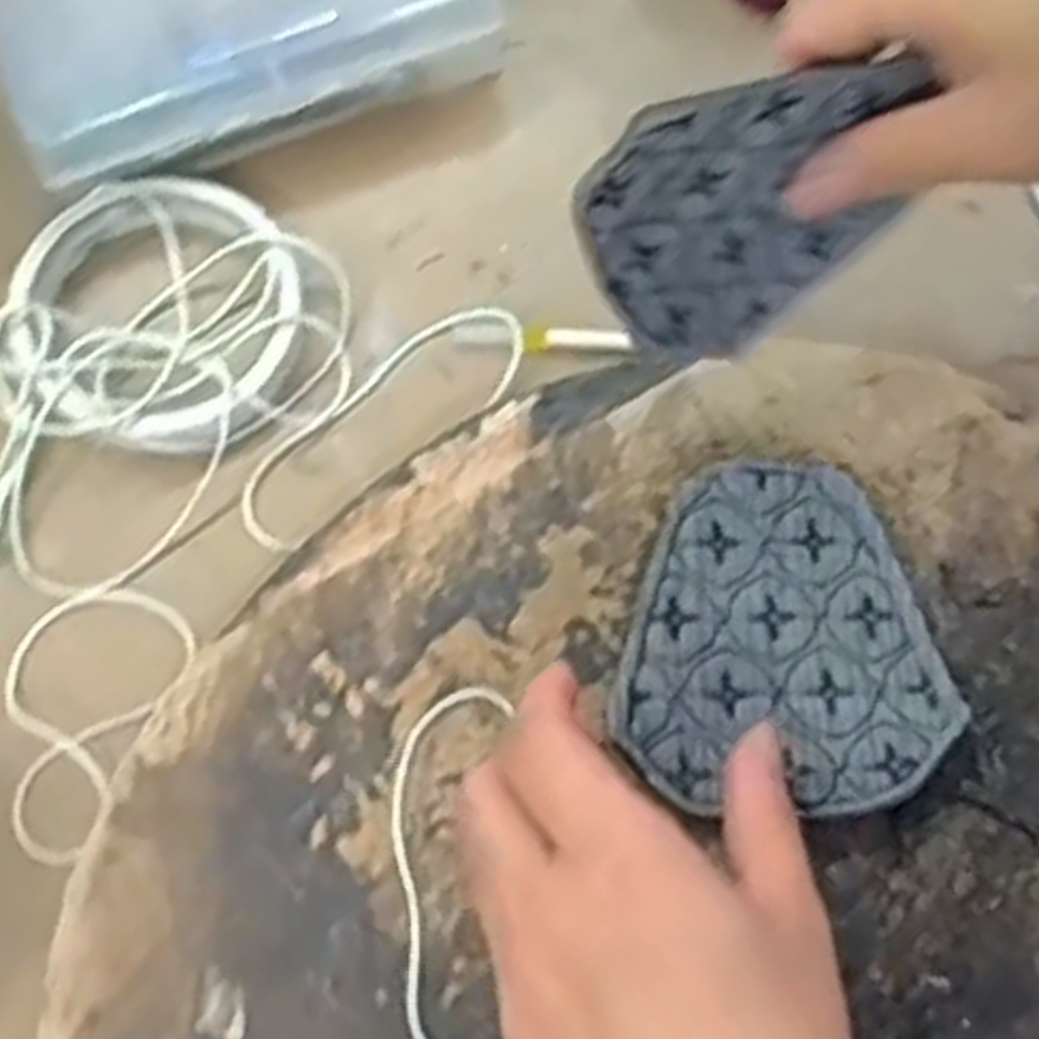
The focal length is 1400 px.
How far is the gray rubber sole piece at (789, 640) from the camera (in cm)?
40.1
